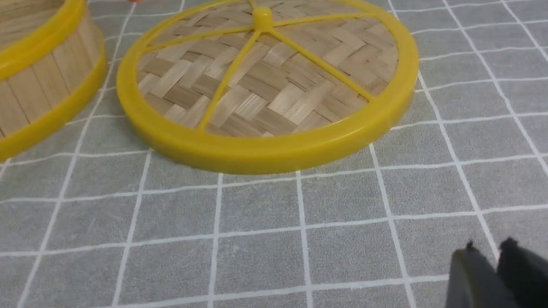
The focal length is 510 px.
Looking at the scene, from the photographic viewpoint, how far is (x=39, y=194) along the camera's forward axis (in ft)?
1.067

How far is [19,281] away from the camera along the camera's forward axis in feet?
0.913

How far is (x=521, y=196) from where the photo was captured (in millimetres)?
285

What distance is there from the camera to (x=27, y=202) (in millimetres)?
321

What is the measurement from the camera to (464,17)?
0.437 metres

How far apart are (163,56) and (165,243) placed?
0.533ft

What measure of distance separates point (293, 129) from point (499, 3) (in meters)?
0.258

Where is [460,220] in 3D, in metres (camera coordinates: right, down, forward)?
(0.103, 0.037, 0.277)

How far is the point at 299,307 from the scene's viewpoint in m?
0.247

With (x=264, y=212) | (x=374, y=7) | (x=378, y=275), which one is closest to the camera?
(x=378, y=275)

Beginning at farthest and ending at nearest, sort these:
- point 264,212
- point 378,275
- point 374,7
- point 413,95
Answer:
1. point 374,7
2. point 413,95
3. point 264,212
4. point 378,275

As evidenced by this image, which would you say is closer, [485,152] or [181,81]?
[485,152]

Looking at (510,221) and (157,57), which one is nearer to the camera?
(510,221)

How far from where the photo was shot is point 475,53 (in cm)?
39.4

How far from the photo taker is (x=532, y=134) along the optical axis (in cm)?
32.1

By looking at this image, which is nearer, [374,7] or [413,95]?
[413,95]

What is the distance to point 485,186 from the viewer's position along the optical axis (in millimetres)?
293

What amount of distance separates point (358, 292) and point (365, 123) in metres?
0.114

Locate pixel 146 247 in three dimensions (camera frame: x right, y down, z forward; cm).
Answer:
(-7.1, 5.3, 28.6)

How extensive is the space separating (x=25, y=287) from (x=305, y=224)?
15.4 centimetres

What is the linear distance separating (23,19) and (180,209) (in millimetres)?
270

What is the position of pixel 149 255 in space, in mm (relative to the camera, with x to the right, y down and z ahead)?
(-68, 56, 281)

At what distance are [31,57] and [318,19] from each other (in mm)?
205
